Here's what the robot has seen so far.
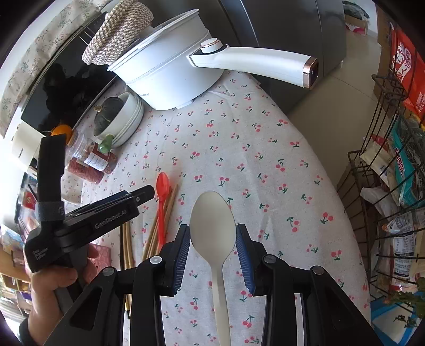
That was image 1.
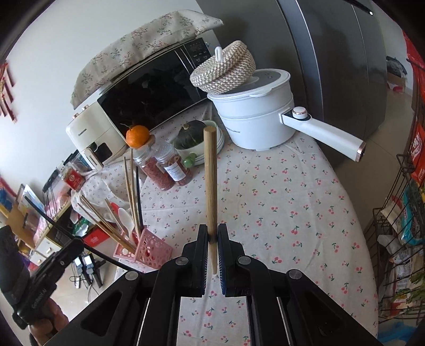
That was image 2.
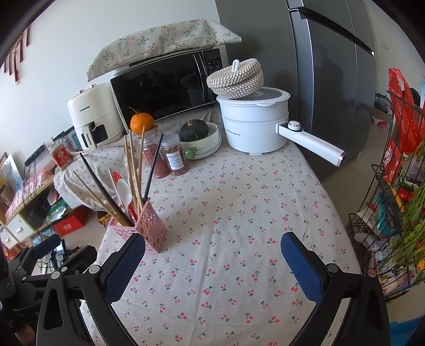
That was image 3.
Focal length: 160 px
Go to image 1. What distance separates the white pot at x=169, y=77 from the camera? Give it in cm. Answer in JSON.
{"answer_cm": 24.7}
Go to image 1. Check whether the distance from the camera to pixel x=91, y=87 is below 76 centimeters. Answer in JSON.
{"answer": true}
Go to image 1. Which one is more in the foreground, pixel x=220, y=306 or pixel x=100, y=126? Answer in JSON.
{"answer": "pixel x=220, y=306"}
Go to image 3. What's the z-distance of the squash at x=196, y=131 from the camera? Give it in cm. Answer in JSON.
{"answer_cm": 50.3}
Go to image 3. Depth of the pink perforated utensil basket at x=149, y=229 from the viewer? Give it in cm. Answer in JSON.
{"answer_cm": 29.2}
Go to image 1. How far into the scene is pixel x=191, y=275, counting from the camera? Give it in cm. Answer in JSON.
{"answer_cm": 19.6}
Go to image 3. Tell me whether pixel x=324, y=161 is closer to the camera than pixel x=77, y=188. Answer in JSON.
{"answer": false}
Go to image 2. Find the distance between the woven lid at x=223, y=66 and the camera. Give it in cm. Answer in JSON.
{"answer_cm": 27.6}
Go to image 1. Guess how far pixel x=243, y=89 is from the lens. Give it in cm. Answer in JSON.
{"answer_cm": 27.8}
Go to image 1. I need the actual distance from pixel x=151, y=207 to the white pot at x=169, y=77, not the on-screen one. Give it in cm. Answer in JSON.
{"answer_cm": 24.0}
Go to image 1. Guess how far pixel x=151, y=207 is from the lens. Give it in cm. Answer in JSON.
{"answer_cm": 26.8}
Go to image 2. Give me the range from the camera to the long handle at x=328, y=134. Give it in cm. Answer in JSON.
{"answer_cm": 24.6}
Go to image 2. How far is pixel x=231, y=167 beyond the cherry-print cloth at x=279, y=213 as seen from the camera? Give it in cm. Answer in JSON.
{"answer_cm": 14.0}
